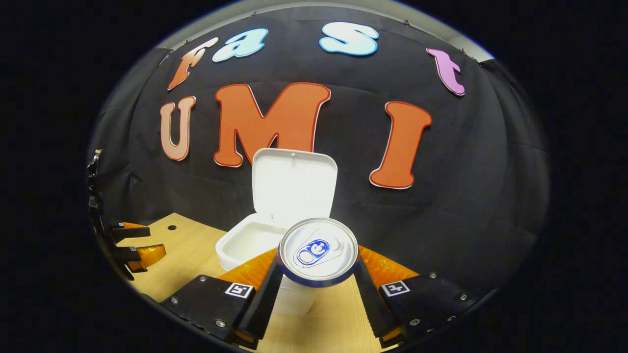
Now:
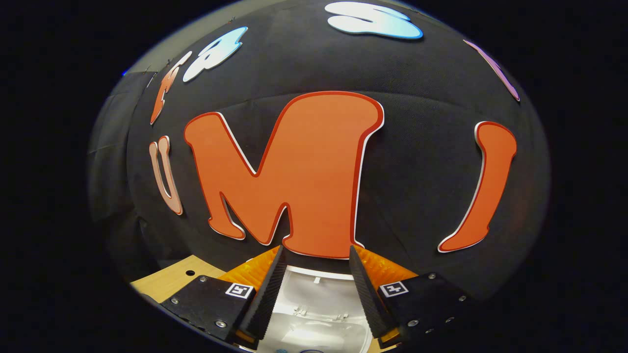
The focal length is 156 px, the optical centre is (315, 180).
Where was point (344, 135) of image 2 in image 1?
[311, 102]
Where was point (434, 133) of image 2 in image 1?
[357, 104]
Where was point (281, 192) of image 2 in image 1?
[275, 127]
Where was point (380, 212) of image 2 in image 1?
[326, 141]
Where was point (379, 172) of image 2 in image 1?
[325, 120]
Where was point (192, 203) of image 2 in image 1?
[198, 146]
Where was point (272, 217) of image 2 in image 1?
[266, 142]
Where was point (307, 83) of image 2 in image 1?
[299, 77]
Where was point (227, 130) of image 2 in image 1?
[251, 94]
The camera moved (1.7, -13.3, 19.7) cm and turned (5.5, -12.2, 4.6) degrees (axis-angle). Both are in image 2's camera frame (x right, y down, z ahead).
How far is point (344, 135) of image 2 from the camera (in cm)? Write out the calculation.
Match in image 1: (311, 102)
Lens distortion: too large to triangulate
Depth by eye ~ 17.1 cm
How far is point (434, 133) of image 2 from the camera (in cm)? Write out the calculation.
Match in image 1: (357, 104)
Lens distortion: too large to triangulate
Depth by eye ~ 14.7 cm
